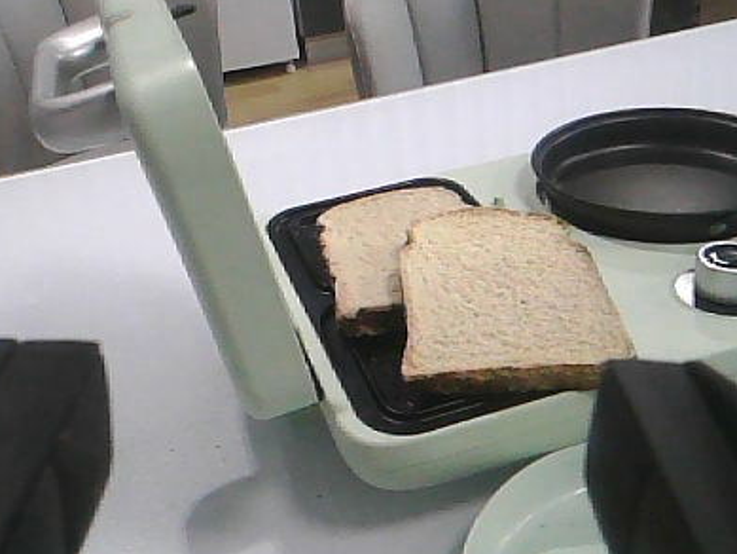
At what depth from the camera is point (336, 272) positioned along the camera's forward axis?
520mm

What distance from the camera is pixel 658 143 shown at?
2.164 feet

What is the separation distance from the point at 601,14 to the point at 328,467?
1.10 metres

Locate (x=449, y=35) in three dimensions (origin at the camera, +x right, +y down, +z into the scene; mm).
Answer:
(129, -380, 1441)

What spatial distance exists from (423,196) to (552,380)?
0.20 metres

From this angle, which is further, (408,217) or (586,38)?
(586,38)

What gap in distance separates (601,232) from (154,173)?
1.024ft

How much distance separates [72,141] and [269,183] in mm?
447

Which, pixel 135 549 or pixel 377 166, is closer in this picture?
pixel 135 549

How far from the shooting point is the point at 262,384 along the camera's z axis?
1.250 ft

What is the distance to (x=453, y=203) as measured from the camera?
578mm

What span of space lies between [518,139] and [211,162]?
551mm

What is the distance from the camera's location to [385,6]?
1349mm

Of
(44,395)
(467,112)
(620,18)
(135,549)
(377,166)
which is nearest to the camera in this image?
(44,395)

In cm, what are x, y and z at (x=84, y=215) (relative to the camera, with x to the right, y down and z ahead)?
(-24.5, -5.3, 79.5)

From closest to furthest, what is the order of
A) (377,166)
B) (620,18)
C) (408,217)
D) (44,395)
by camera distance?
(44,395)
(408,217)
(377,166)
(620,18)

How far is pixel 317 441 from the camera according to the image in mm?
514

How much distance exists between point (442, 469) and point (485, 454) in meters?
0.02

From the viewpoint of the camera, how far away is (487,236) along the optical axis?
0.51 m

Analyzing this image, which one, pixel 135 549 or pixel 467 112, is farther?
pixel 467 112

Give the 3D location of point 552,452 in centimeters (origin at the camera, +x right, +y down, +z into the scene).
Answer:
(8.7, 8.2, 45.3)

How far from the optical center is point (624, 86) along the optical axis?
0.93 m

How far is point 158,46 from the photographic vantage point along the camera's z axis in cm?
35.0
